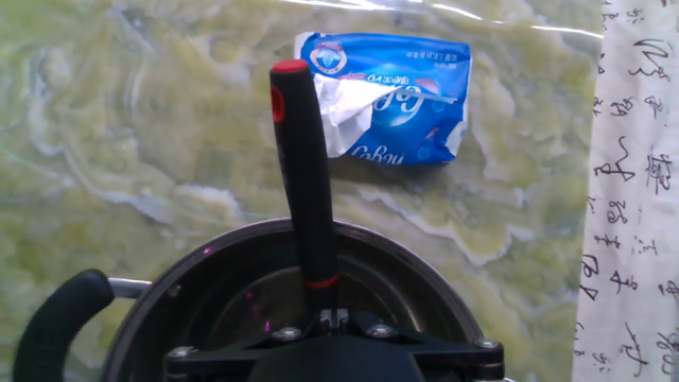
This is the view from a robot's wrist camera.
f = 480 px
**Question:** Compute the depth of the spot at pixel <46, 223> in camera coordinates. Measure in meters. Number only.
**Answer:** 0.41

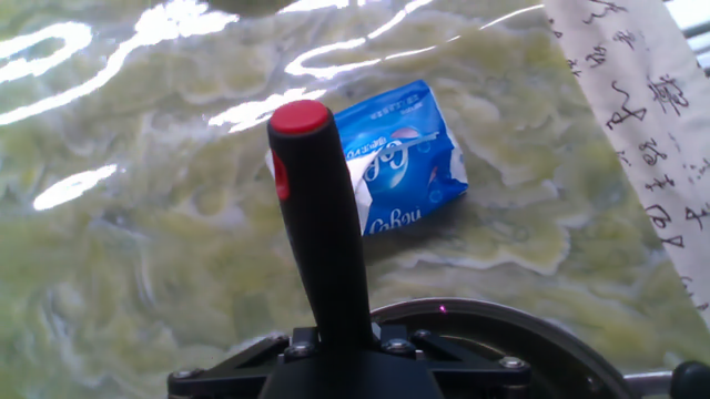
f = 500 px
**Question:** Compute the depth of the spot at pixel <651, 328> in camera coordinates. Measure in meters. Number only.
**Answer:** 0.39

